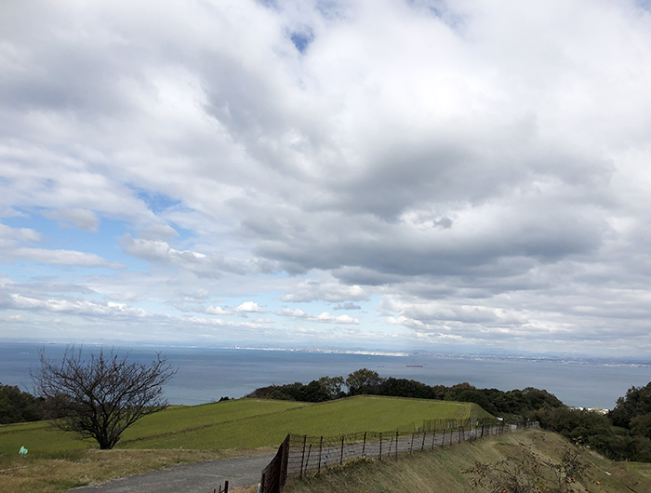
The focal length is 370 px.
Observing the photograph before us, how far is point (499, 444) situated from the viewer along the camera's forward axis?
3853cm

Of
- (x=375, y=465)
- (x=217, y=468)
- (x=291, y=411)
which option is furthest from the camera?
(x=291, y=411)

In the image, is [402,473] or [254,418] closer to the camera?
[402,473]

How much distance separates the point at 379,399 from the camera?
242ft

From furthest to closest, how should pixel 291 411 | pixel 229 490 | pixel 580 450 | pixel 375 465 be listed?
pixel 291 411
pixel 375 465
pixel 229 490
pixel 580 450

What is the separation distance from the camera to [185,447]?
33656mm

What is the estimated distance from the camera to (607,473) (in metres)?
47.6

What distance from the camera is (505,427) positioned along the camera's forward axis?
48.9 metres

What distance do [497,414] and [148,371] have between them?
241 ft

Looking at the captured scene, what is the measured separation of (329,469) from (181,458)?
26.2 ft

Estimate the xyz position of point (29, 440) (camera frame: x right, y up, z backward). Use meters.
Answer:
(-28.43, -18.61, -35.72)

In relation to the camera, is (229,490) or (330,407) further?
(330,407)

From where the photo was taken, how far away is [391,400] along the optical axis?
72.2 meters

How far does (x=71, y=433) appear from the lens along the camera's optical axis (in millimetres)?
38500

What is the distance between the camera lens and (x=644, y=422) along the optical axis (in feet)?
234

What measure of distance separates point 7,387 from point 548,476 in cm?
7897

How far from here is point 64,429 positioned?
23.1 m

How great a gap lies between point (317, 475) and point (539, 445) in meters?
41.4

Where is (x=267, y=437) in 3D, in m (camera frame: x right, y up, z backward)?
(-5.91, -19.43, -37.84)

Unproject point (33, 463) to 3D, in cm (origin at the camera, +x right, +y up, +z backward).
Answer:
(-1189, -883, -1513)

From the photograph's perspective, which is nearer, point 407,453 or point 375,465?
point 375,465

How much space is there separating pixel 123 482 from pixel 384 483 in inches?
535

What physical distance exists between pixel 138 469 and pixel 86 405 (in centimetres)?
877
